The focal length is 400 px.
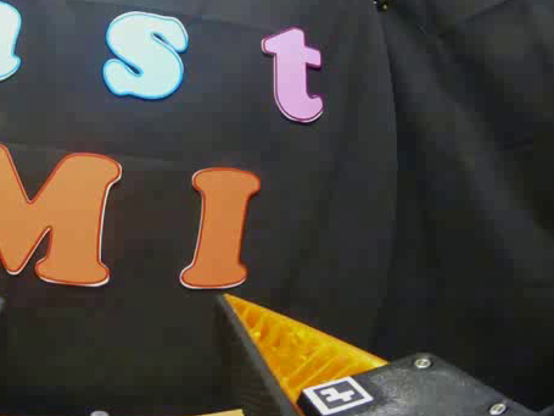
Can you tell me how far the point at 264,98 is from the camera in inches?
35.01

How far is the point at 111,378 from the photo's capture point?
0.75 meters

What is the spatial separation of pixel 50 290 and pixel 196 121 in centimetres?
49.9

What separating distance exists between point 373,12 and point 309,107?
473 mm

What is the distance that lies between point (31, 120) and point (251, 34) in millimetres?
561

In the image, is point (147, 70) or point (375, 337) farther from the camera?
point (375, 337)

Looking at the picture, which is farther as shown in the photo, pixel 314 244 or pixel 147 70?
pixel 314 244

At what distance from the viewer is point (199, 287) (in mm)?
831

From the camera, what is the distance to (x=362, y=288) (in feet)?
3.42

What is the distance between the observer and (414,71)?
1024 millimetres

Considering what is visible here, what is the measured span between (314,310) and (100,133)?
0.69 meters

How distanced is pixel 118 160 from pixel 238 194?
0.872 feet

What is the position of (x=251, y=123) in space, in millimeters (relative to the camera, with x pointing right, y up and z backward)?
(-53, 210, -869)

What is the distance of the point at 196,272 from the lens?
824mm

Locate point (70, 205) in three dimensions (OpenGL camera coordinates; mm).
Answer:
(-385, -3, -681)

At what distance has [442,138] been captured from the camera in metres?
0.96

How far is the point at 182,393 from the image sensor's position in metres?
0.84

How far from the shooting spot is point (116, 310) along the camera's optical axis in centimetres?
74.7

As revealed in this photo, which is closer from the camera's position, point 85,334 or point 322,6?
point 85,334

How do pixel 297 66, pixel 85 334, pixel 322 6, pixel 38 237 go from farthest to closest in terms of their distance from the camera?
pixel 322 6 > pixel 297 66 > pixel 85 334 > pixel 38 237

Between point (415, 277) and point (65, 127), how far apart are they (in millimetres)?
923

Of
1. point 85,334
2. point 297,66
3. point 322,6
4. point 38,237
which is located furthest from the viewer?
point 322,6

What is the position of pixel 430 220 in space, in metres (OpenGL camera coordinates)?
(0.403, -0.052, -0.980)
